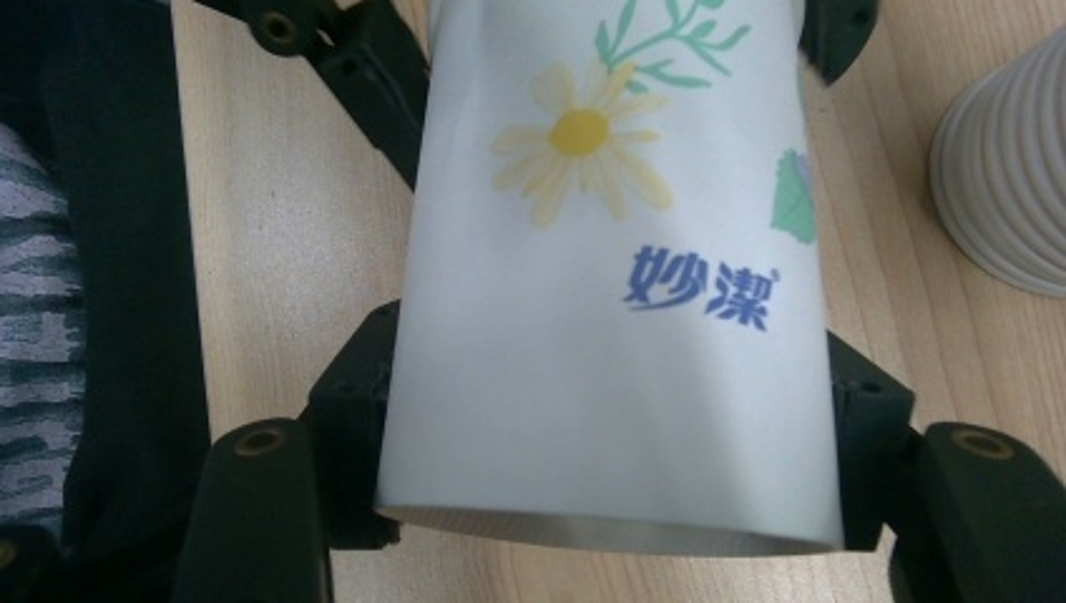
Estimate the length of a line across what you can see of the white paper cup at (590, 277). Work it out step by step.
Physical size ≈ 5.1 cm
Edge pixels: (406, 277), (820, 277)
Apparent size = 820 − 406 = 414 px
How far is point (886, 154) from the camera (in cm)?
16.4
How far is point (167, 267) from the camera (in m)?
0.205
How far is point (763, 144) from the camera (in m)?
0.061
